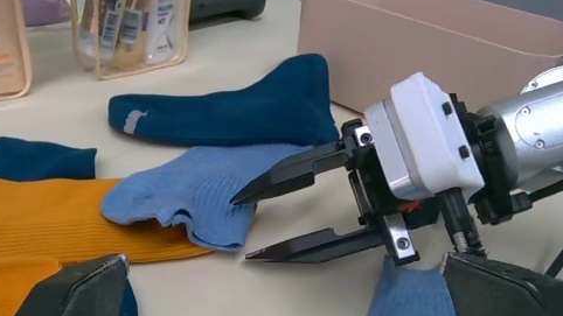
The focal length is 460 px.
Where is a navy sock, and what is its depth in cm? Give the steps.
Position in the image: (285, 107)
Edges: (116, 129), (328, 97)
Size in pixels = sqrt((328 - 116)^2 + (129 - 97)^2) = 214 px
Real size ≈ 18.2 cm
Depth = focal length * real size / size in pixels = 460 * 18.2 / 214 = 39.1 cm
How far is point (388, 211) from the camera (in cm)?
23.0
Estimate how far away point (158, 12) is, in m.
0.445
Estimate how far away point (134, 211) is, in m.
0.273
